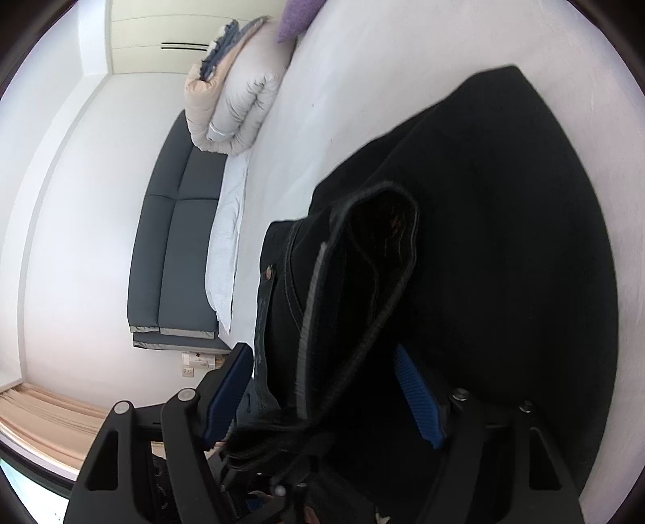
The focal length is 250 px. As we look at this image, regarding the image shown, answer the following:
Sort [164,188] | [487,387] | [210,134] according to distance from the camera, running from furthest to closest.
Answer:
[164,188], [210,134], [487,387]

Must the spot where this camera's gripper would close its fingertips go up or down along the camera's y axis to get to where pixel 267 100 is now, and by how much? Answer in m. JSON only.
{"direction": "up", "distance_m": 0.780}

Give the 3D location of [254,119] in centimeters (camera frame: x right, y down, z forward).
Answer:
(-32.1, -74.0, 94.2)

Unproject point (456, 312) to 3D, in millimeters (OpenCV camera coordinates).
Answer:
(56, 14, 93)

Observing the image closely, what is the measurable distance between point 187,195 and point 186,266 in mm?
491

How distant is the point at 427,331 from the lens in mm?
105

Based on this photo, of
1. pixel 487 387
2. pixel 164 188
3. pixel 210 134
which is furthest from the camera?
pixel 164 188

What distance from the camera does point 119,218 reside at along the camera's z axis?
4.260 ft

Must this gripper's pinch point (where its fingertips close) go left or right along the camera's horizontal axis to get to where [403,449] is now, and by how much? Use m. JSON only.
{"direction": "right", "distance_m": 0.040}

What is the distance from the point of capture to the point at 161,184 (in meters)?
1.340

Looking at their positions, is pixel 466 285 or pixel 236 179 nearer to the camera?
pixel 466 285

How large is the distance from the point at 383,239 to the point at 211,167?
5.761ft

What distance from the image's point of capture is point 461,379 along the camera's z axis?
87 mm

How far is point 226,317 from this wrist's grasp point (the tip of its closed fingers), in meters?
0.959

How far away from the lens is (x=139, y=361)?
4.056 feet

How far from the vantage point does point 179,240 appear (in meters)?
1.342

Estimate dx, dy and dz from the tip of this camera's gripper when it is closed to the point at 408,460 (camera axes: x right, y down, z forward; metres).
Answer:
(0.042, 0.055, -0.033)

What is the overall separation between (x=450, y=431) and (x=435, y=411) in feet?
0.034

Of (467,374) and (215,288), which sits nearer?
(467,374)

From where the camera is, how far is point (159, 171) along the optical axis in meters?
1.341

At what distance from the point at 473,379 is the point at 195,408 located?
0.355 feet

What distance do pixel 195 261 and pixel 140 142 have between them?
125.7cm

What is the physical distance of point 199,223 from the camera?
139.7 cm

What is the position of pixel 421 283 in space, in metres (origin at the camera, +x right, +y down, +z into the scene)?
(0.046, 0.002, 0.110)

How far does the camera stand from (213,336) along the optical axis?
1304mm

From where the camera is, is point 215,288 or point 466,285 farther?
point 215,288
